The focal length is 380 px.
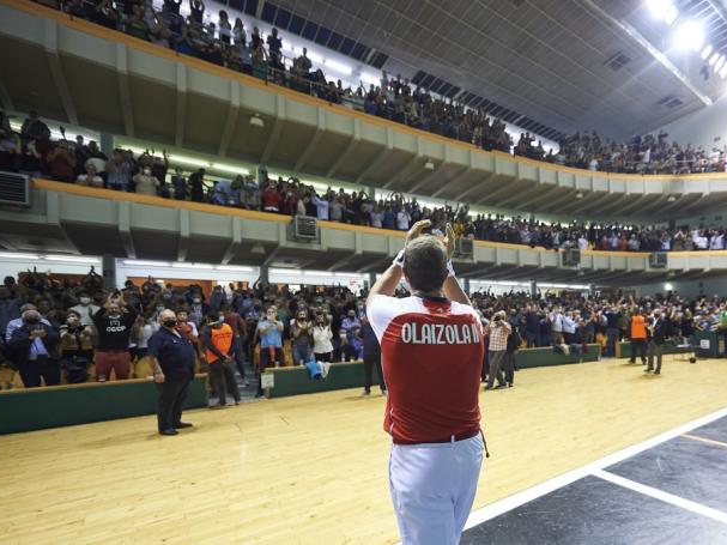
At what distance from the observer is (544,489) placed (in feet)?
10.9

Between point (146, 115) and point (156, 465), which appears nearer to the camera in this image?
point (156, 465)

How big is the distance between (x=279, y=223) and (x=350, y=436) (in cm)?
887

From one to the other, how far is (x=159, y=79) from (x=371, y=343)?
9.62 meters

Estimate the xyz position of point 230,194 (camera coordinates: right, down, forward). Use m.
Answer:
(-4.29, -2.51, 12.37)

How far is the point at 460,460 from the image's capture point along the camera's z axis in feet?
4.37

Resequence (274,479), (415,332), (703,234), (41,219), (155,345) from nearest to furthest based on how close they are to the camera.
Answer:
(415,332), (274,479), (155,345), (41,219), (703,234)

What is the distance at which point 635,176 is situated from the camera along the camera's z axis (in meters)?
22.4

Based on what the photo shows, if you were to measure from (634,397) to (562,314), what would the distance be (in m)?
7.18

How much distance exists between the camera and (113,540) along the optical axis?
9.00 feet

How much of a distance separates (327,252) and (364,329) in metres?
6.47

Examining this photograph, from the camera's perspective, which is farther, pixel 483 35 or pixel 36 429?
pixel 483 35

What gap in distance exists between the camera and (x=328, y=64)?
1762 cm

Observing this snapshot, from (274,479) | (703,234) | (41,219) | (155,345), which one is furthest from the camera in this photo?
(703,234)

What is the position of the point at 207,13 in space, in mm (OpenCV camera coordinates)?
(-5939, -9870, 14643)

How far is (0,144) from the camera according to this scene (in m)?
8.95

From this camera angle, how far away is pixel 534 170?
19.6 metres

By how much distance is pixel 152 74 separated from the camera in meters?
10.7

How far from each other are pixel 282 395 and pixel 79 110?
36.2 ft

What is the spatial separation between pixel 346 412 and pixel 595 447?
3658mm

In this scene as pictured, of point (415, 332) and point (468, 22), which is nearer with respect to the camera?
point (415, 332)

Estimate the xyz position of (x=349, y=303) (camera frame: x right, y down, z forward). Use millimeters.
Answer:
(-404, 885, 10838)

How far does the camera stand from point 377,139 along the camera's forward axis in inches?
586
